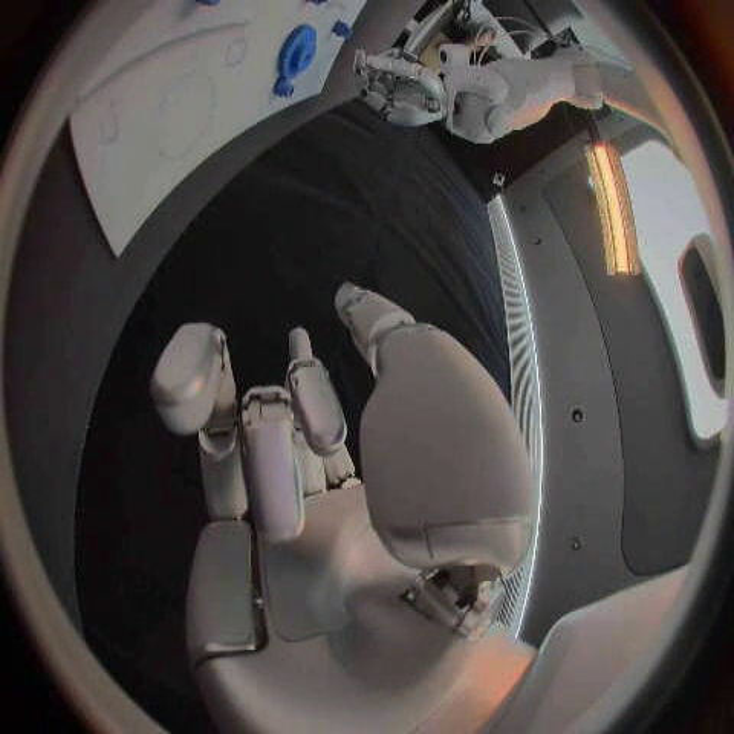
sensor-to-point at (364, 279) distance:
76.0 cm
